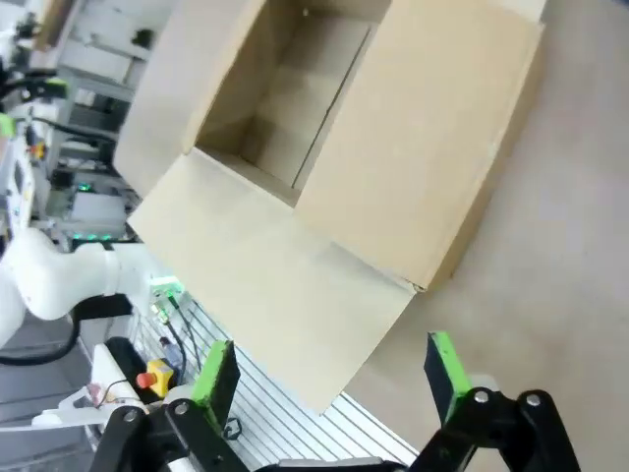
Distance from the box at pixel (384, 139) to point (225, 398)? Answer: approx. 0.214 m
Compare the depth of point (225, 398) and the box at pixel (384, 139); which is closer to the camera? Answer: point (225, 398)
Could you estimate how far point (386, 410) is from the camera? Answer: approx. 0.389 m
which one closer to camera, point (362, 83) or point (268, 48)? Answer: point (362, 83)
